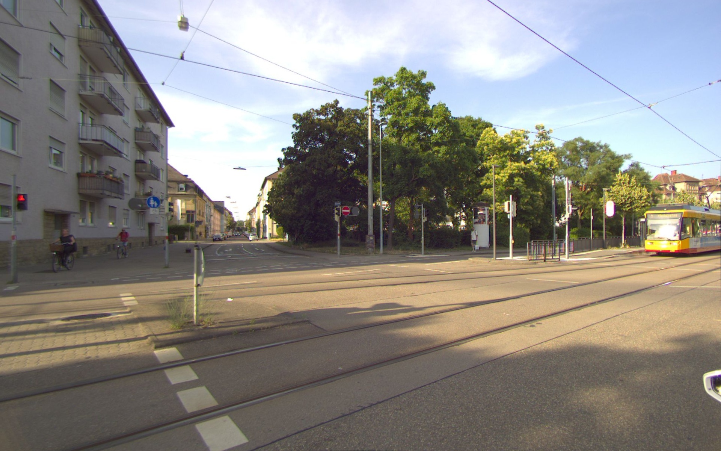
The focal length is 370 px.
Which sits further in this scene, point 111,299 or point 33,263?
point 33,263

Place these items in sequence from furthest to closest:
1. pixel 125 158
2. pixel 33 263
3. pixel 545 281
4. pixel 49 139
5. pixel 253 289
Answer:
pixel 125 158
pixel 49 139
pixel 33 263
pixel 545 281
pixel 253 289

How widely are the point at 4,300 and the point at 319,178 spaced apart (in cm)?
2459

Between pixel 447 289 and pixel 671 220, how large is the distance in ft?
99.3

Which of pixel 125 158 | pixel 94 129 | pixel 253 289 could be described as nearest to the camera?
pixel 253 289

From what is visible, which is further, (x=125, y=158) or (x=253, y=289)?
(x=125, y=158)

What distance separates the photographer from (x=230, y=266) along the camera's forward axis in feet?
53.6

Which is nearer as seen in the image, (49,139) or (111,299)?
(111,299)

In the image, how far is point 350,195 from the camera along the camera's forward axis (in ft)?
102

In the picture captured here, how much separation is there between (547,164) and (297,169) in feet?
84.3

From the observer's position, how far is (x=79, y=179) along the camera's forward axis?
22.5 meters

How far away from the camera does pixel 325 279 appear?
36.2 ft

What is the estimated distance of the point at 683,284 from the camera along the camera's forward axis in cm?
978

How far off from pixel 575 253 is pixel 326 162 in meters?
20.3

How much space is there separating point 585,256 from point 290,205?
2571 cm

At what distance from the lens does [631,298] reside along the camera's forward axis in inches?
308

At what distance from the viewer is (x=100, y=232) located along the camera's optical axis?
2640 cm

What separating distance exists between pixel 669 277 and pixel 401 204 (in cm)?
3711

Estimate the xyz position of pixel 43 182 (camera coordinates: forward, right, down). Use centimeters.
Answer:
(1890, -1634, -223)

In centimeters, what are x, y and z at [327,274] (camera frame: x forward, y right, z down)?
(1233, -119, 147)

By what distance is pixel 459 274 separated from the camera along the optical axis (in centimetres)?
1204

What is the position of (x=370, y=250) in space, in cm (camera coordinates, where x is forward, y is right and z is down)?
(2481, 45, 144)

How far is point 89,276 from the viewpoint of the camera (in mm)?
13622
